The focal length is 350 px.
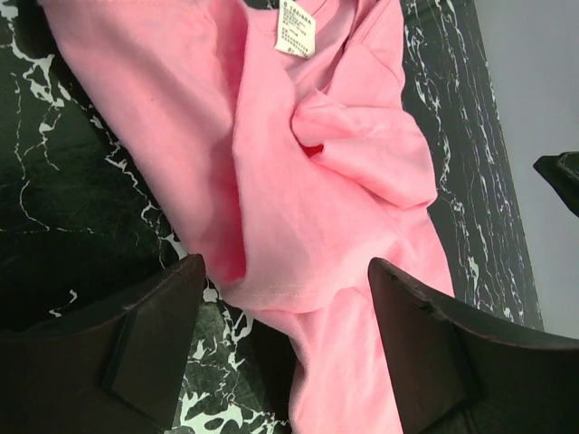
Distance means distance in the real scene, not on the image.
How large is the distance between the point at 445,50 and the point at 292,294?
391mm

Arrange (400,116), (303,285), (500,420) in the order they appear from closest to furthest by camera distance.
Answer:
(500,420), (303,285), (400,116)

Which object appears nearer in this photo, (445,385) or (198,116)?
(445,385)

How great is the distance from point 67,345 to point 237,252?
0.102 meters

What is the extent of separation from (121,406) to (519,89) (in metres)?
0.685

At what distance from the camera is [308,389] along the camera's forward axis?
19.3 centimetres

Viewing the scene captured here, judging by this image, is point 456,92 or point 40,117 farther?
point 456,92

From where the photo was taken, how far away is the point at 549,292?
64.7cm

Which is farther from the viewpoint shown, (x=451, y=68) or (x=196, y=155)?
(x=451, y=68)

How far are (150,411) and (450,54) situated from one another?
484 mm

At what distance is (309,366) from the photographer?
18.2 centimetres

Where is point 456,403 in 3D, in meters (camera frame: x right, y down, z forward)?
(0.036, 0.040, 0.076)

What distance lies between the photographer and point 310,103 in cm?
18.7

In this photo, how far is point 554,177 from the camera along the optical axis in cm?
29.6

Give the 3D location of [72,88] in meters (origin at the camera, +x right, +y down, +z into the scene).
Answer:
(-0.083, -0.051, 0.133)

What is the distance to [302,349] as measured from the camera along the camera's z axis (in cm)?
17.4

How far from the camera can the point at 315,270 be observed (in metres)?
0.172

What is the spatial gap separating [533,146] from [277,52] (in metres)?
0.561

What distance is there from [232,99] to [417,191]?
0.131 metres

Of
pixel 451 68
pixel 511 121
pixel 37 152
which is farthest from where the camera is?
pixel 511 121

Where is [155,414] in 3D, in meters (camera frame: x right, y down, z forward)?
(-0.039, 0.056, 0.101)

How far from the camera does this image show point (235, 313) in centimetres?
17.7

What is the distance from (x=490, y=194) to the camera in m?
0.494
